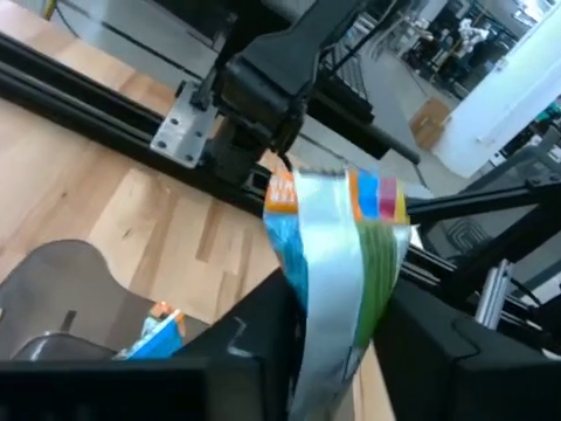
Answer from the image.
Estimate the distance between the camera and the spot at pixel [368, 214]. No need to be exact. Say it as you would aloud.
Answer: Seventy-seven millimetres.
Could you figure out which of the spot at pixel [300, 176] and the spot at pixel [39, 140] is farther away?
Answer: The spot at pixel [39, 140].
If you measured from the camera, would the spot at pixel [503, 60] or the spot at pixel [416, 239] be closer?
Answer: The spot at pixel [416, 239].
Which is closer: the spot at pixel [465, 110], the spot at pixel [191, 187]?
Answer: The spot at pixel [191, 187].
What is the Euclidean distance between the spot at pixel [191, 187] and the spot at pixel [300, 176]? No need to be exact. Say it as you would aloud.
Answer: Three hundred forty-seven millimetres.
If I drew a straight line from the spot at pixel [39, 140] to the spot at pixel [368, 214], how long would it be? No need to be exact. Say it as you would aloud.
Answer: Three hundred sixty-two millimetres.
